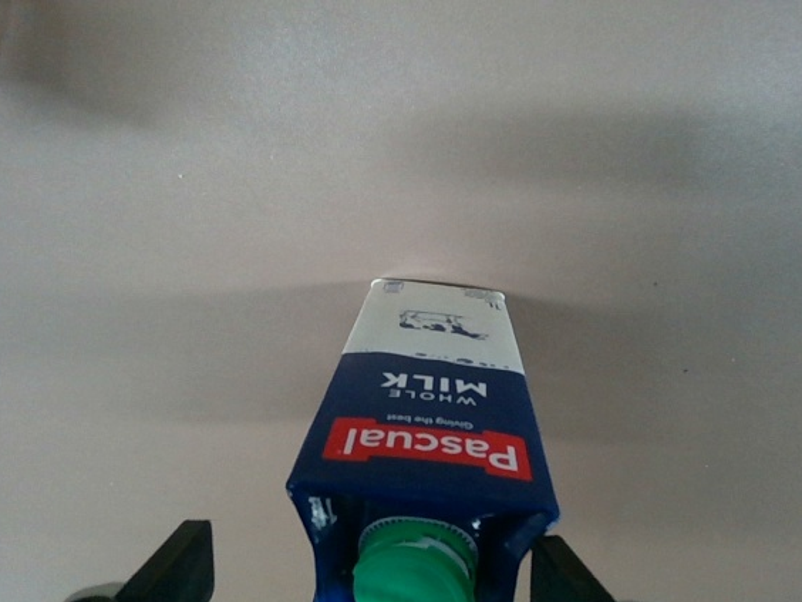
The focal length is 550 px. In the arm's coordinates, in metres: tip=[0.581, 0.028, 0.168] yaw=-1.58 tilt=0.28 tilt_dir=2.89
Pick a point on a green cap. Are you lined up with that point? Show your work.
Green cap: at (415, 565)
Where the gripper would land: (375, 556)
Error right in the image ≈ 0.015 m
Error up in the image ≈ 0.024 m
Image right, in the arm's axes = (cos(yaw), sin(yaw)) = (cos(-1.58), sin(-1.58)) = (-0.009, -1.000)
Image up, in the arm's axes = (-sin(yaw), cos(yaw)) = (1.000, -0.009)
Move = error right · image right + error up · image up = 0.015 · (-0.009, -1.000) + 0.024 · (1.000, -0.009) = (0.024, -0.015) m
Goal = tip + move = (0.581, 0.028) + (0.024, -0.015) = (0.605, 0.013) m
Distance to move = √(0.024² + (-0.015)²) = 0.028 m
Lined up (within 0.02 m)? 0.028 ≥ 0.02, so no
